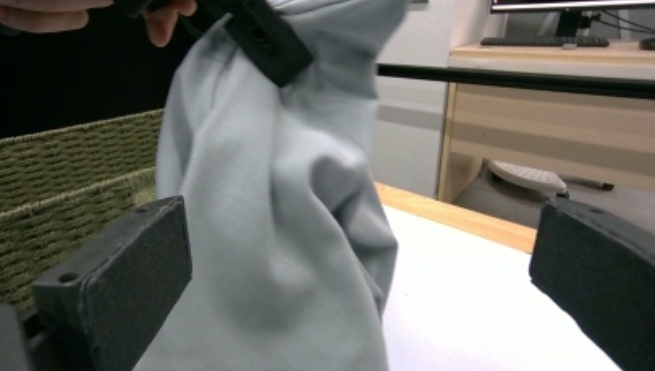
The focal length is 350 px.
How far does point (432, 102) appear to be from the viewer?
143.3cm

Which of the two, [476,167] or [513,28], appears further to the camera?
[476,167]

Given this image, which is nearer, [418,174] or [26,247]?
[26,247]

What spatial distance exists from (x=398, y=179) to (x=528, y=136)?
0.564 m

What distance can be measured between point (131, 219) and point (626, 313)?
0.339ft

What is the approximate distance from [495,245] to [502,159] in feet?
3.623

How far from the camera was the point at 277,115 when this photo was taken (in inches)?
6.79

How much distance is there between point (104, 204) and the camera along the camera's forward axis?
1.110ft

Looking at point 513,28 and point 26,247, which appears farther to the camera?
point 513,28

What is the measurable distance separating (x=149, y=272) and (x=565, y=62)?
4.580 feet

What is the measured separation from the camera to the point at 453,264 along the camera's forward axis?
392 mm

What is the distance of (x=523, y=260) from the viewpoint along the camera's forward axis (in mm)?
395

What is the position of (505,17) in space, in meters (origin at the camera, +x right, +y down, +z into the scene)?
(0.871, -0.824, 1.706)

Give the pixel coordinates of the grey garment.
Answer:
[275,226]

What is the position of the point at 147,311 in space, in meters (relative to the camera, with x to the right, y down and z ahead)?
(-0.038, 0.027, 0.074)

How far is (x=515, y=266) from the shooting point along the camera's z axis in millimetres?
385

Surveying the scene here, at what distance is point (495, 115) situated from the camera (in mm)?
1347

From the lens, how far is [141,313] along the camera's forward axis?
0.235 ft
